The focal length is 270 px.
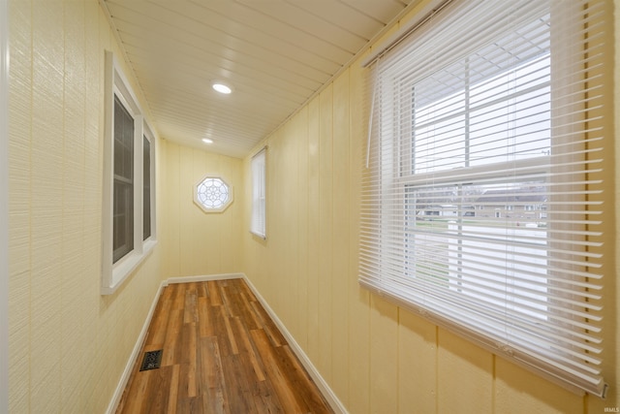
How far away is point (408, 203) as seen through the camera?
1.23 meters

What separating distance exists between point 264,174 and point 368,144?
2305 mm

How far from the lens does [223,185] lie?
4.92 m

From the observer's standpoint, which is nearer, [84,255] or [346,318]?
[84,255]

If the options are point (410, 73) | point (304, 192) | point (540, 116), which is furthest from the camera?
point (304, 192)

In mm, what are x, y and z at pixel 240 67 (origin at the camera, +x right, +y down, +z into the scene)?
(-458, -922, 1783)

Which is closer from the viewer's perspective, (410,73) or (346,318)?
(410,73)

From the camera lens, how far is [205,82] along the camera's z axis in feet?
6.88

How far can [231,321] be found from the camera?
3.06 m

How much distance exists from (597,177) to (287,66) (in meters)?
1.58

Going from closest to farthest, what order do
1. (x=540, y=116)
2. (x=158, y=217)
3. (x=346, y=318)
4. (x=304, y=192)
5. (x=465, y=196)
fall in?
(x=540, y=116), (x=465, y=196), (x=346, y=318), (x=304, y=192), (x=158, y=217)

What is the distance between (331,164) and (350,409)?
59.9 inches

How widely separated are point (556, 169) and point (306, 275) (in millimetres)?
1813

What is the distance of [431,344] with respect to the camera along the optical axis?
1069mm

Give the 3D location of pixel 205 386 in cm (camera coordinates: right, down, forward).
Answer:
(-76, 131, 197)

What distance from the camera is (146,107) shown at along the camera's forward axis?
282cm

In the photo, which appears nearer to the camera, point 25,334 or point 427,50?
point 25,334

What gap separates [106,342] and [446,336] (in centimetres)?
181

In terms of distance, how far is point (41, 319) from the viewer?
882mm

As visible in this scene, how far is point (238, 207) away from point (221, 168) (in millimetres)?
763

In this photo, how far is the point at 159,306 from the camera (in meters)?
3.50

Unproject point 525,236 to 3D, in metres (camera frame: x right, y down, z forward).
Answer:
(0.61, 0.08, 0.76)

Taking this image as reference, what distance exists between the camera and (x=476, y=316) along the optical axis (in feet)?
2.92
